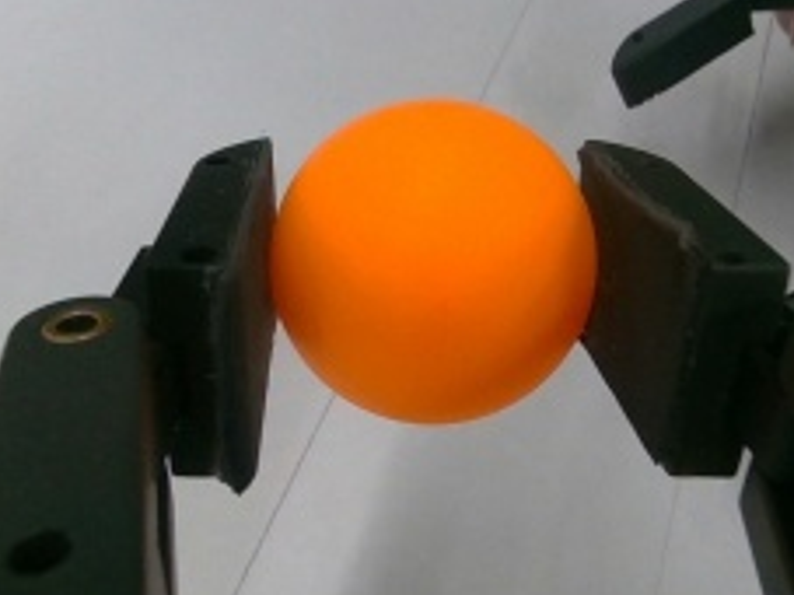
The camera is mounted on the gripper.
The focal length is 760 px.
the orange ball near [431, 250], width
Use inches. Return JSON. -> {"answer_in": 1.5}
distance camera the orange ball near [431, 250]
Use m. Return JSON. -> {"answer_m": 0.078}
